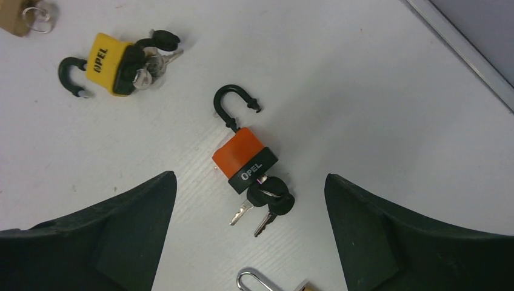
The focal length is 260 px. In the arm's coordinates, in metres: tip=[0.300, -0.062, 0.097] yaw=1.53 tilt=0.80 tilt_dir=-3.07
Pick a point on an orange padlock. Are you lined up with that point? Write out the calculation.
Orange padlock: at (245, 160)
Where the gripper would land if lowered straight down: (261, 160)
Offset right in the picture: about -0.013 m
Offset up in the picture: about -0.001 m
Picture right, in the arm's axes = (cos(yaw), sin(yaw)) = (cos(1.53), sin(1.53)) = (0.041, 0.999)
Picture up, in the arm's axes = (-sin(yaw), cos(yaw)) = (-0.999, 0.041)
Move = offset right * picture right + offset up * picture up = -0.013 * (0.041, 0.999) + (-0.001) * (-0.999, 0.041) = (0.000, -0.013) m
Goal = tip + move = (0.300, -0.062) + (0.000, -0.013) = (0.300, -0.075) m
Distance to move = sqrt(0.000^2 + (-0.013)^2) = 0.013 m
Lined up (within 0.02 m)? 0.013 < 0.02, so yes
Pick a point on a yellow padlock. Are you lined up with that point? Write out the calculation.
Yellow padlock: at (106, 60)
Where the gripper would land if lowered straight down: (261, 160)
Offset right in the picture: about -0.134 m
Offset up in the picture: about 0.086 m
Picture right, in the arm's axes = (cos(yaw), sin(yaw)) = (cos(1.53), sin(1.53)) = (0.041, 0.999)
Picture up, in the arm's axes = (-sin(yaw), cos(yaw)) = (-0.999, 0.041)
Move = offset right * picture right + offset up * picture up = -0.134 * (0.041, 0.999) + 0.086 * (-0.999, 0.041) = (-0.091, -0.130) m
Goal = tip + move = (0.300, -0.062) + (-0.091, -0.130) = (0.209, -0.192) m
Distance to move = sqrt((-0.091)^2 + (-0.130)^2) = 0.159 m
Lined up (within 0.02 m)? 0.159 >= 0.02, so no
